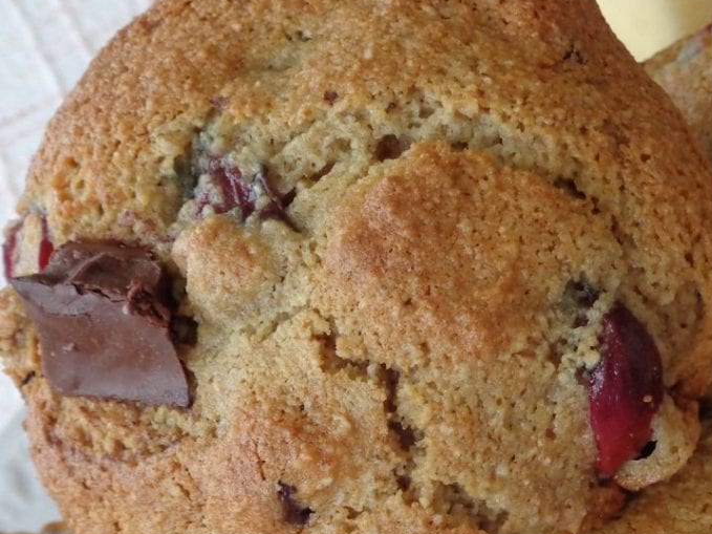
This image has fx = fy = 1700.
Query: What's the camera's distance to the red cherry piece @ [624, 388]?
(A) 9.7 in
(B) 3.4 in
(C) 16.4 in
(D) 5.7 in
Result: (D) 5.7 in
